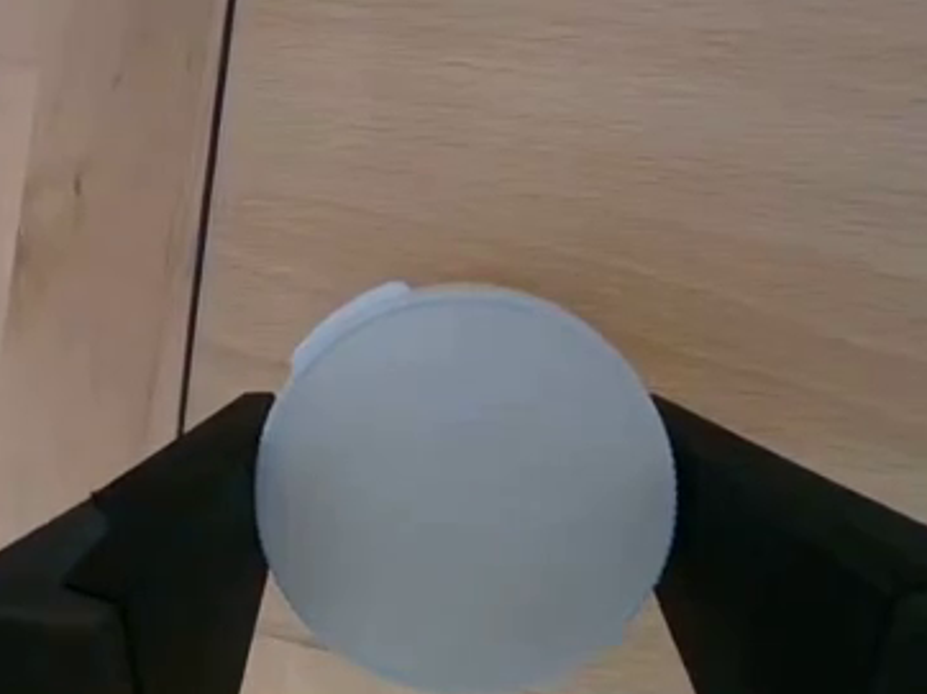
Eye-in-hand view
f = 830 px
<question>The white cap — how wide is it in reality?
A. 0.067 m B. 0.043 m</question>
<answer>B.</answer>
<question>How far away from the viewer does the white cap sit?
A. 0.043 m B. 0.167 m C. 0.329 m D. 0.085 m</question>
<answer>D.</answer>
